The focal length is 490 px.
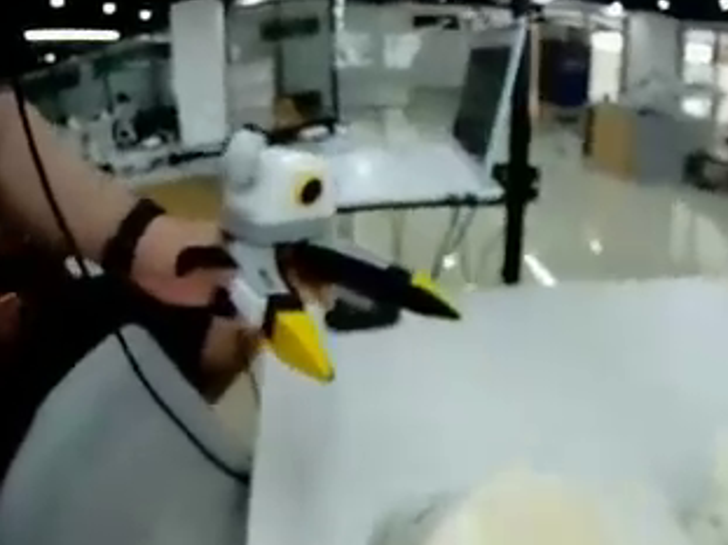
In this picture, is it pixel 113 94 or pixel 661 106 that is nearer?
pixel 661 106

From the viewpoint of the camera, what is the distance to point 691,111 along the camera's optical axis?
4.394 m

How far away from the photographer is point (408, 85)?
5.502m

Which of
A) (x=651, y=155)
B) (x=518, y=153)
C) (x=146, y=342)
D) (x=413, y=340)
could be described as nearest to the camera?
(x=146, y=342)

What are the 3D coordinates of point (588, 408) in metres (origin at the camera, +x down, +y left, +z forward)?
(0.133, -0.232, 0.461)

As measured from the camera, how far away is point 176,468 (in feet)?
1.106

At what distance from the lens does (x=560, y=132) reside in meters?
5.154

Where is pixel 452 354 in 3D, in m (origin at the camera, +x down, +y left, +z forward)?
(0.094, -0.103, 0.566)

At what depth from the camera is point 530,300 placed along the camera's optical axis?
26.92 inches

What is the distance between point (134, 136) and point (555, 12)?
17.314 ft

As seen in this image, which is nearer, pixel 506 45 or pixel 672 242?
pixel 506 45

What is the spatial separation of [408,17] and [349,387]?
5686 millimetres

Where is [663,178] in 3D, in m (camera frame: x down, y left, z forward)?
(-1.100, -2.988, 4.381)

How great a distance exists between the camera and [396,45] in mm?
5391

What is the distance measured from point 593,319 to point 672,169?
4.775 meters

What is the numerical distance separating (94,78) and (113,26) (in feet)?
2.371

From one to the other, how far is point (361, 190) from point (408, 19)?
539.0 cm

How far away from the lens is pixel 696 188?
14.346ft

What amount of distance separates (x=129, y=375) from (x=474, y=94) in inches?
26.17

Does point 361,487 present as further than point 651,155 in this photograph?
No

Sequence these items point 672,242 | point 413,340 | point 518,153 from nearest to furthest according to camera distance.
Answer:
point 413,340, point 518,153, point 672,242

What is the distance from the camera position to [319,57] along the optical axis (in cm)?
560.4

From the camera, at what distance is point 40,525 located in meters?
0.220
